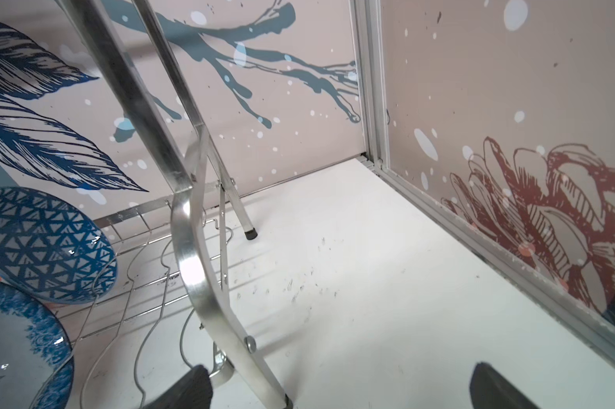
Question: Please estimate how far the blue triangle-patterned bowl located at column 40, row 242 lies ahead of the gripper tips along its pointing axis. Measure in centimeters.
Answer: 17.5 cm

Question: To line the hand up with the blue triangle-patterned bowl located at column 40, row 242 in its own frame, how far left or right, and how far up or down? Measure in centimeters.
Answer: left by 30.6 cm / down by 4.8 cm

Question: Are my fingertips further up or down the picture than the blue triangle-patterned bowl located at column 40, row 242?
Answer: down

